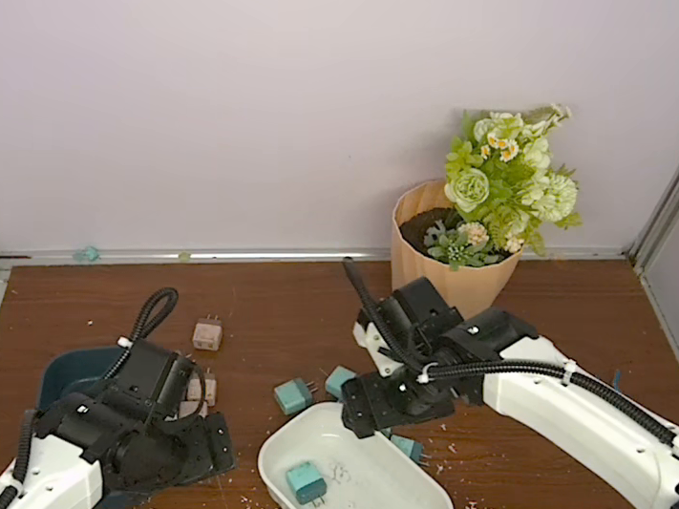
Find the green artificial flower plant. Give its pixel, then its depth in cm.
(504, 190), 93.4 cm
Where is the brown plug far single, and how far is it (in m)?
(206, 332), 1.100 m
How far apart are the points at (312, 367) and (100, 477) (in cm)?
56.4
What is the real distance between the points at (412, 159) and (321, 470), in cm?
50.5
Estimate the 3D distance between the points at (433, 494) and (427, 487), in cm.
1.1
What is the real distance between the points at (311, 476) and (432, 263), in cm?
34.1
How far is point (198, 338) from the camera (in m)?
1.099
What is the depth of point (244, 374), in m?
1.086
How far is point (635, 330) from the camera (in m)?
1.138
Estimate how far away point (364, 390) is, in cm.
77.5
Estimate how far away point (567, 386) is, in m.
0.555
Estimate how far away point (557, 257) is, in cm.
126.6
